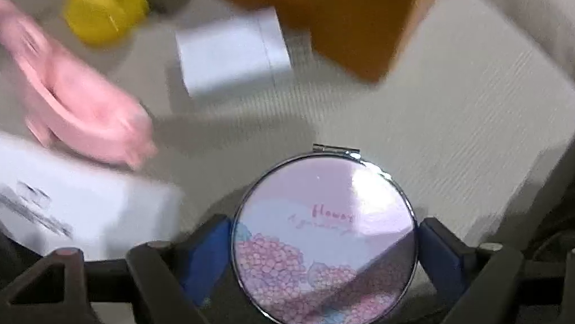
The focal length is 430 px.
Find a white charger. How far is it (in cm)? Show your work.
Pixel: (232, 54)
Edges: (179, 66), (283, 39)
Apparent size = sqrt((283 - 179)^2 + (66 - 39)^2) = 107 px
True size ≈ 5.3 cm
Depth = focal length * true size / apparent size = 430 * 5.3 / 107 = 21.3 cm
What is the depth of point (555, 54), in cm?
27.2
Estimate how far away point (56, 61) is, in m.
0.195
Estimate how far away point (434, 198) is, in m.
0.222
